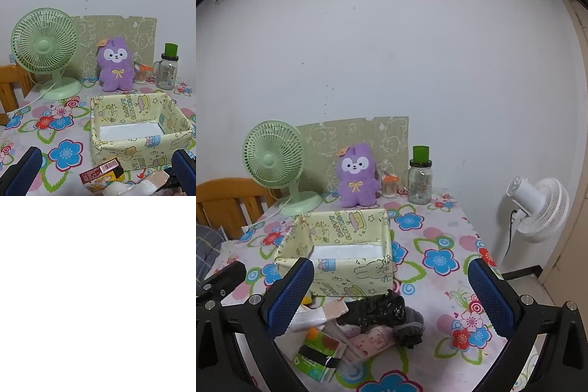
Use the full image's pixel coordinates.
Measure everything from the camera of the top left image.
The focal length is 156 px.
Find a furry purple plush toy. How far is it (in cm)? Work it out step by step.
Position in the image: (116, 64)
Endpoints: (99, 67), (133, 62)
Size in pixels = sqrt((133 - 99)^2 + (67 - 62)^2) = 34 px
Real size: about 13.1 cm
Depth = focal length * real size / size in pixels = 156 * 13.1 / 34 = 60.1 cm
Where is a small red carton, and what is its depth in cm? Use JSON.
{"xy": [100, 170], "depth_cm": 24.4}
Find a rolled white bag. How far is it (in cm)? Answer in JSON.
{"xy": [137, 193], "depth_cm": 21.6}
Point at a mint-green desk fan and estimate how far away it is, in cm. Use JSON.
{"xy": [45, 45], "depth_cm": 39.9}
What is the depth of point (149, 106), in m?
0.393
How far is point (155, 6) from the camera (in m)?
0.552
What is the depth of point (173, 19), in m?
0.582
